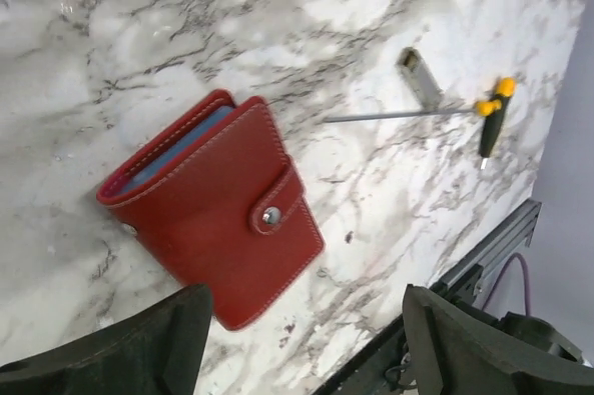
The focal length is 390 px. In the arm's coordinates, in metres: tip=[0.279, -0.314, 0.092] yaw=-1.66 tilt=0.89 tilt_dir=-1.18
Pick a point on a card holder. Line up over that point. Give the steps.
Card holder: pixel (215, 205)
Going straight down, the gripper lands at: (220, 245)
Gap right in the picture ≈ 0.000 m
Gap up in the picture ≈ 0.021 m
Picture right, in the arm's axes = (cos(yaw), sin(yaw)) = (cos(-1.66), sin(-1.66)) = (-0.089, -0.996)
Picture up, in the arm's axes = (-sin(yaw), cos(yaw)) = (0.996, -0.089)
Move = gap right * picture right + gap up * picture up = 0.000 * (-0.089, -0.996) + 0.021 * (0.996, -0.089) = (0.021, -0.002) m
New position = tip + move = (0.279, -0.314) + (0.021, -0.002) = (0.300, -0.316) m
Length of the move = sqrt(0.021^2 + (-0.002)^2) = 0.021 m
Already lined up (within 0.02 m)? 0.021 >= 0.02, so no
